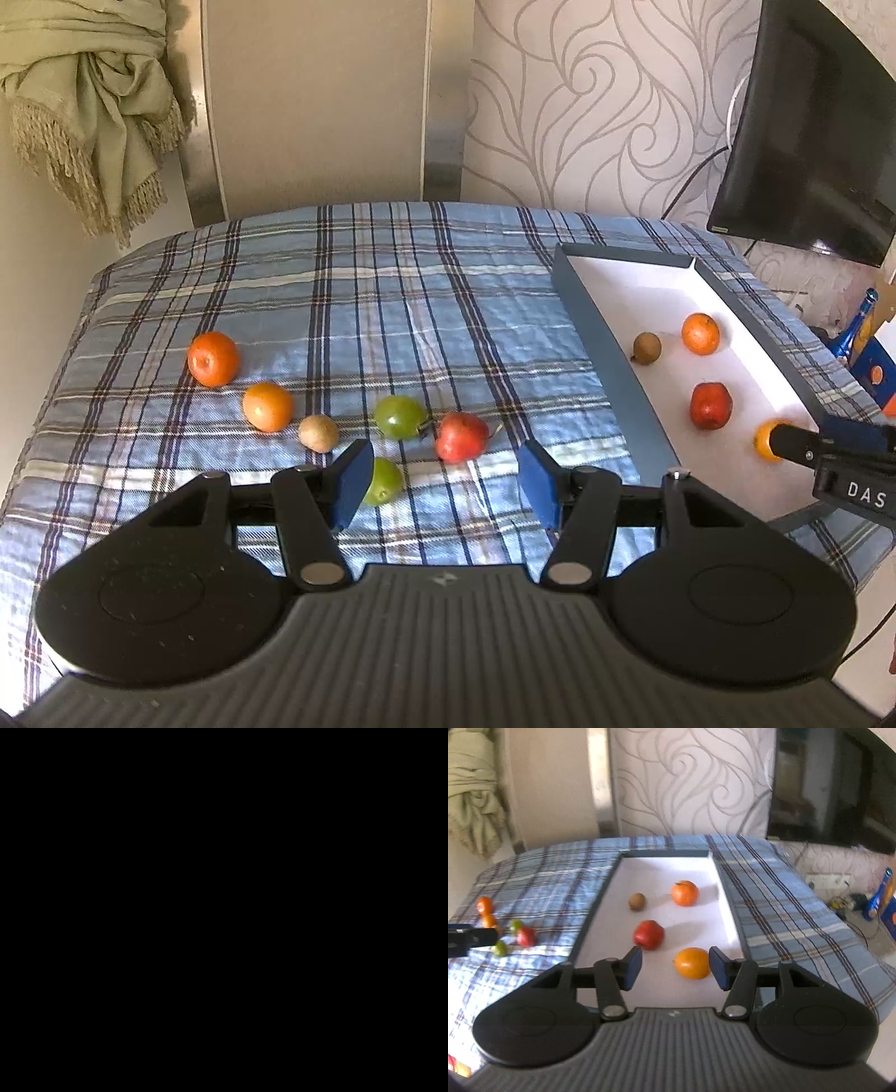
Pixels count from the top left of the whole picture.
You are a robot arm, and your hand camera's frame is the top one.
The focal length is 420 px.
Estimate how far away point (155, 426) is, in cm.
23.6
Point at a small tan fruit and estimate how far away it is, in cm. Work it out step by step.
Location: (318, 432)
Edges: (298, 434), (340, 434)
Span in pixels = 340 - 298 = 42 px
Physical span ≈ 2.5 cm
Depth = focal length · physical span / span in pixels = 420 · 2.5 / 42 = 25.0 cm
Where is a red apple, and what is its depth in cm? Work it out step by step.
Location: (462, 436)
Edges: (450, 464), (472, 414)
Span in pixels = √((472 - 450)² + (464 - 414)²) = 55 px
Physical span ≈ 3.1 cm
Depth = focal length · physical span / span in pixels = 420 · 3.1 / 55 = 23.7 cm
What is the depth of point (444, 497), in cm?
22.3
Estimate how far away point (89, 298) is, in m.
0.361
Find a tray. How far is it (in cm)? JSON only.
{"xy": [610, 359], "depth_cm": 27.4}
